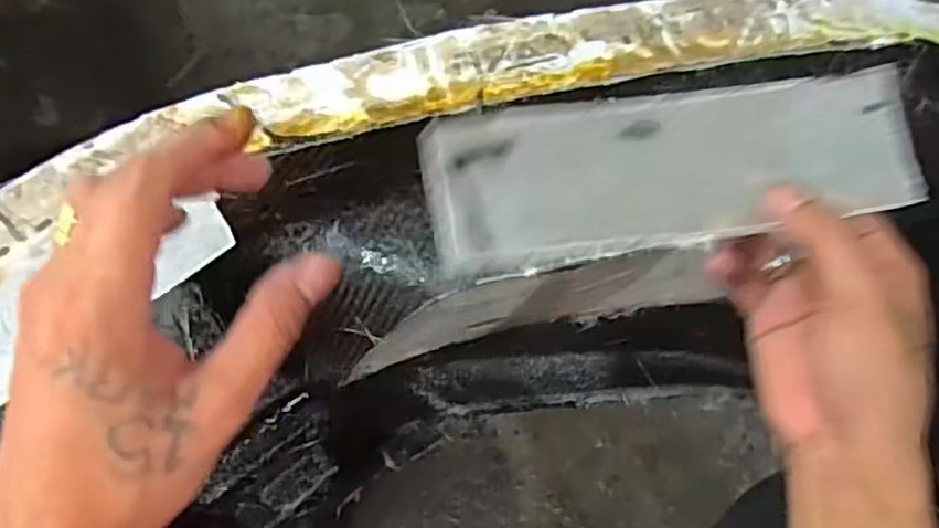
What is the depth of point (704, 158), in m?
0.314
